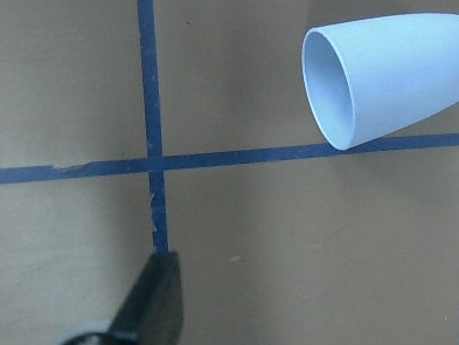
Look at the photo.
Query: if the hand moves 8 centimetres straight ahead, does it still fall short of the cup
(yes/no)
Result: yes
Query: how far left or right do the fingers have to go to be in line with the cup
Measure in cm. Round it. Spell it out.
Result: right: three centimetres
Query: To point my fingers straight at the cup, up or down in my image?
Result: up
